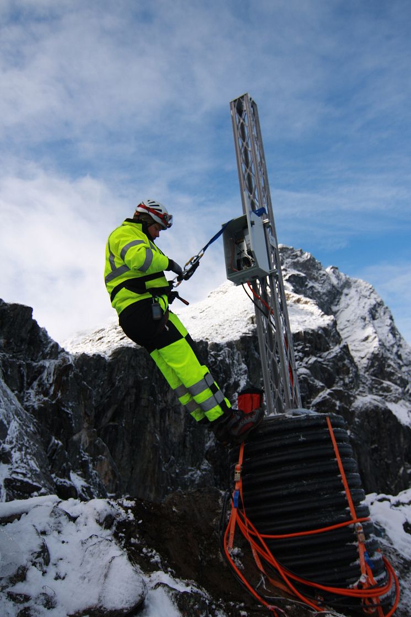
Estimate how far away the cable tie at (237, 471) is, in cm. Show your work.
Endpoints: (238, 464), (237, 481)
Physical size ~ 14.2 cm
Size in the image = sqrt((238 - 237)**2 + (481 - 464)**2) = 17 px
Focal length ~ 480 px
Depth = focal length * physical size / size in the image = 480 * 14.2 / 17 = 400.9 cm
